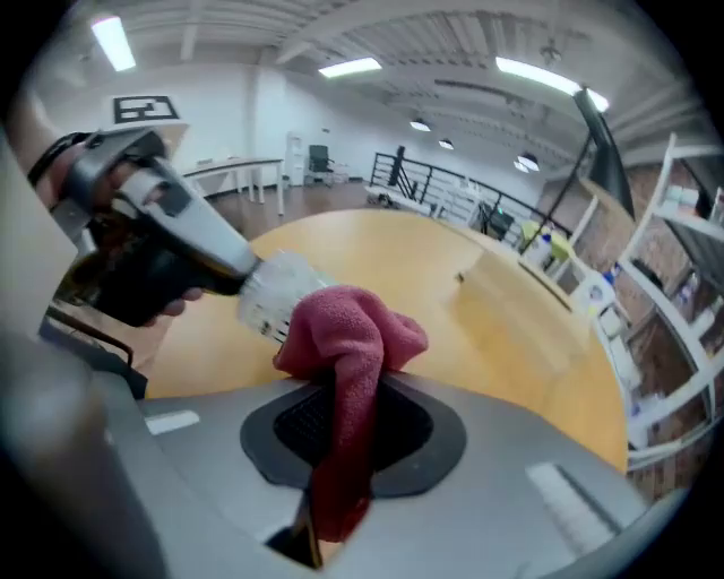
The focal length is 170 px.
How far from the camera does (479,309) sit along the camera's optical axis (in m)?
0.245

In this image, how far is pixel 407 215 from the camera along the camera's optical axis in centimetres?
54.7

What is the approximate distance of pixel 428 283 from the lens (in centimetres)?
27.7

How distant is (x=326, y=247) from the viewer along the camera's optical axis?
0.316 meters

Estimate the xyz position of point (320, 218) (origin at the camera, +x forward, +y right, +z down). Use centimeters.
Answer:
(41.1, -9.6, -16.6)

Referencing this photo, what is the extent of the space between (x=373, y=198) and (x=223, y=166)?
2810 mm

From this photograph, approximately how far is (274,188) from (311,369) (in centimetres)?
435.9

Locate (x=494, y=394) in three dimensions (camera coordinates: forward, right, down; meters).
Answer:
(0.143, 0.154, 0.125)

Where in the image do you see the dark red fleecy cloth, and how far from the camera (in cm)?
(351, 339), 9.0 cm

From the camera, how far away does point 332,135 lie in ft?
10.945

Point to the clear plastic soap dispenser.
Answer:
(269, 296)

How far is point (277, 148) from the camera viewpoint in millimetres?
2876

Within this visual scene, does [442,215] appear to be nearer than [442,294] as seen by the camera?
No

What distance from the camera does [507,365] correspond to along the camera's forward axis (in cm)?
17.0

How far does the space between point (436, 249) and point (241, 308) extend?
39.7 cm

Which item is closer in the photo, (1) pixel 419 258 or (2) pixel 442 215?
(1) pixel 419 258

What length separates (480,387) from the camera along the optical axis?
15.0cm

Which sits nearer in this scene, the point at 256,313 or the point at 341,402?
the point at 341,402

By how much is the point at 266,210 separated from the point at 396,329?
2.931m
